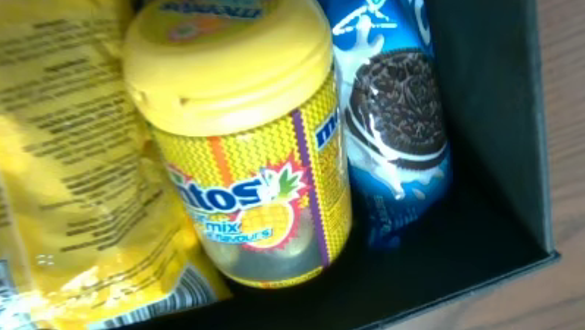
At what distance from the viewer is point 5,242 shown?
0.126 m

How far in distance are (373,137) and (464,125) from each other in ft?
0.131

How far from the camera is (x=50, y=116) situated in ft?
0.401

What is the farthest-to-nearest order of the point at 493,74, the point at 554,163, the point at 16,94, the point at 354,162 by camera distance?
the point at 554,163, the point at 354,162, the point at 493,74, the point at 16,94

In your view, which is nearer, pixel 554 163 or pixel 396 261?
pixel 396 261

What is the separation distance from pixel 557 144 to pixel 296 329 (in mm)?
159

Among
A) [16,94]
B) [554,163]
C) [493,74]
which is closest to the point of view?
[16,94]

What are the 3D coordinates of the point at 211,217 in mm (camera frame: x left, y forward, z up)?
(24, 143, -16)

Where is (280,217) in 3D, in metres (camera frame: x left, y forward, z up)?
(0.004, 0.143, -0.016)

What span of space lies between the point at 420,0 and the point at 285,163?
0.231ft

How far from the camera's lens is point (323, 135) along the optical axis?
0.450 ft

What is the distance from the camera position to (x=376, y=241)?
180 millimetres

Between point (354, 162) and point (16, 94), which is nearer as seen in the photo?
point (16, 94)

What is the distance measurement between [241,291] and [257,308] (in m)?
0.012

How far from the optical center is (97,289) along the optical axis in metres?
0.137

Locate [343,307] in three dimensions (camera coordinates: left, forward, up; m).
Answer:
(-0.018, 0.162, -0.049)

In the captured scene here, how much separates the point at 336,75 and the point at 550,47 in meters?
0.115

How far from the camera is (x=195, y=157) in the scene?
129 mm

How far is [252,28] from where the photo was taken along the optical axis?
0.396ft

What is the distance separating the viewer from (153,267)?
0.146 metres

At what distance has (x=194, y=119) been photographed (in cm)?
12.1

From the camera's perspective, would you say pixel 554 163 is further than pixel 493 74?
Yes

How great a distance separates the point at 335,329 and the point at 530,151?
0.081 metres
